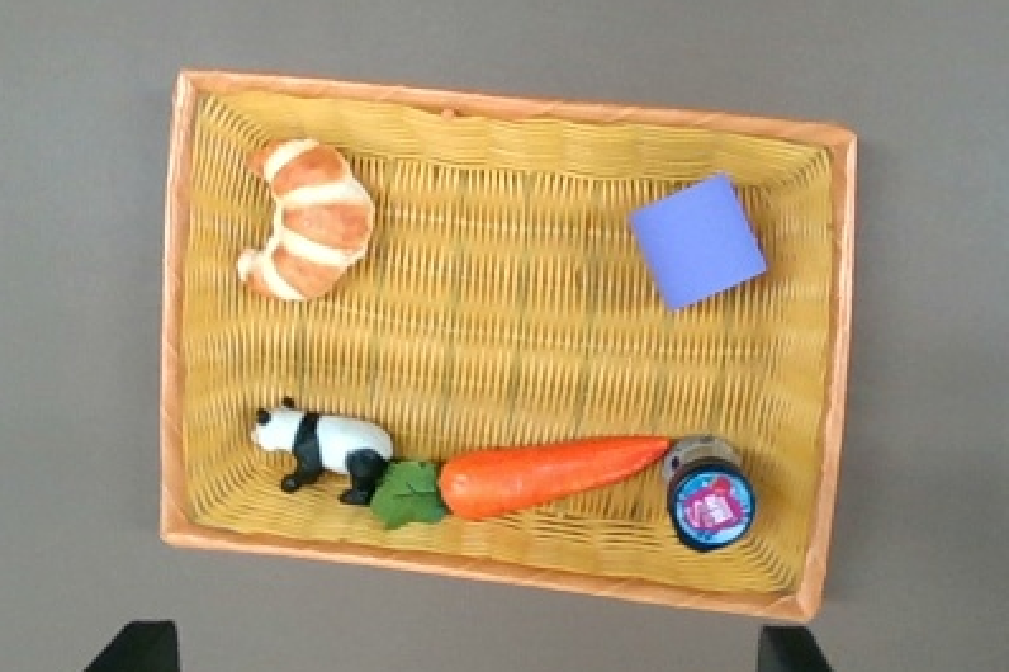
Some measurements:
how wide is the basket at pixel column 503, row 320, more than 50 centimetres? no
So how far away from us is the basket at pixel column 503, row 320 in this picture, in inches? 24.5 inches
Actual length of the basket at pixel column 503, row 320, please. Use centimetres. 39.5 centimetres
